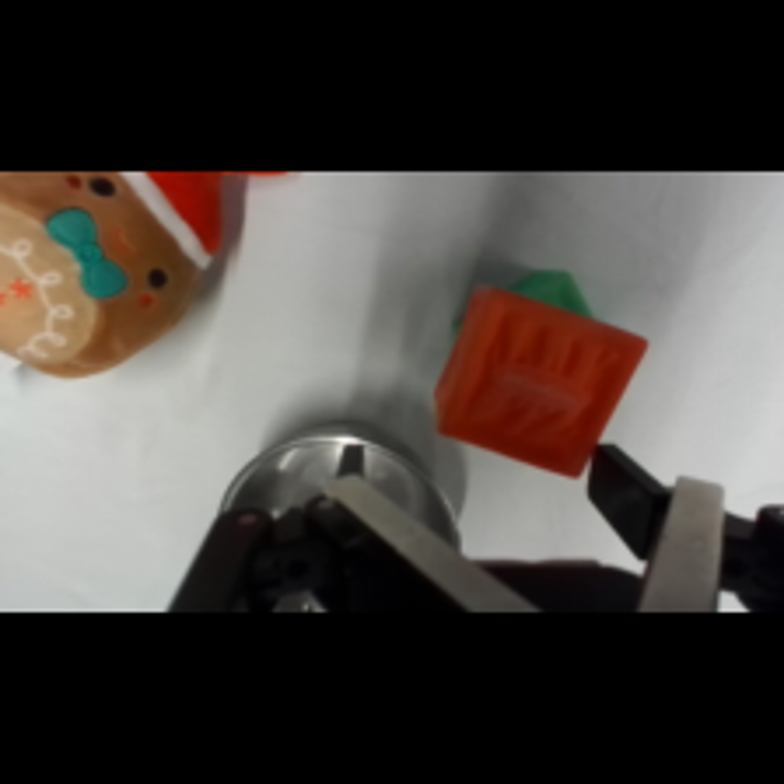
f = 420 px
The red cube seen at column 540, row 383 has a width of 2.3 inches.
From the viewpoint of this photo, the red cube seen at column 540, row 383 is 5.9 inches away.
